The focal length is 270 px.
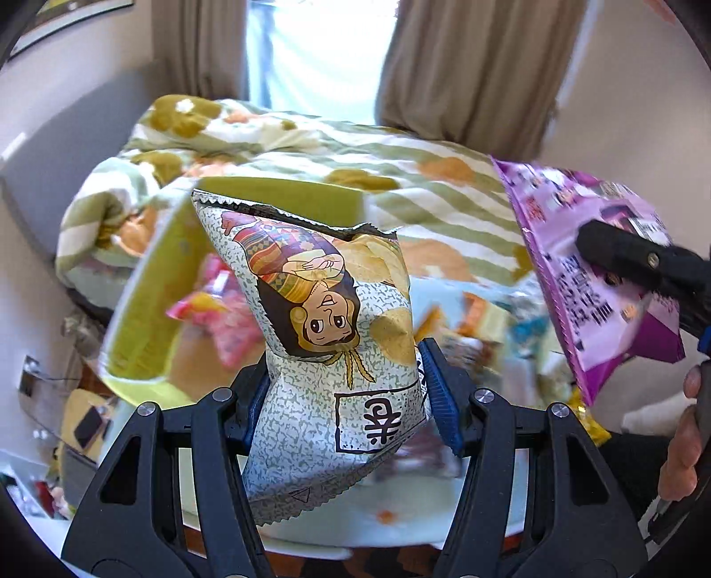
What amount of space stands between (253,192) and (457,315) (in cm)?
35.4

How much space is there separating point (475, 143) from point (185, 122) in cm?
138.6

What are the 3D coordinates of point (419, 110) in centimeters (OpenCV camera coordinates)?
(29.7, -75.4, 107.3)

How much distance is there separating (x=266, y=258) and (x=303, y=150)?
99.6 centimetres

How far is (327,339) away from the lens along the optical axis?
0.266ft

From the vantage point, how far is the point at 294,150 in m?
0.941

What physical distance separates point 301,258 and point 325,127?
1.094 metres

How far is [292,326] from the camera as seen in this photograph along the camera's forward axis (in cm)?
7.9

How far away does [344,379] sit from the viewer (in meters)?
0.081

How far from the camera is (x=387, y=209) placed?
29.68 inches

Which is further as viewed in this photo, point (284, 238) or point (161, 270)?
point (161, 270)

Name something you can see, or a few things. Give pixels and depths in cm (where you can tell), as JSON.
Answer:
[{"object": "green box", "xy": [146, 284], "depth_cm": 23.9}, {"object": "purple bag", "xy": [595, 275]}, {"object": "white speckled chip bag", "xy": [324, 338], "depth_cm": 8.1}, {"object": "light round table", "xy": [400, 507]}]

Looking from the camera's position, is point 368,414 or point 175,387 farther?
point 175,387

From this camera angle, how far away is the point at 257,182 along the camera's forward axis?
0.346 meters

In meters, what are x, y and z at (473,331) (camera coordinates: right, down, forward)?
(0.155, 0.075, 0.330)

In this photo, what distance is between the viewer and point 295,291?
3.09 inches

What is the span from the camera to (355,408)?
0.256ft
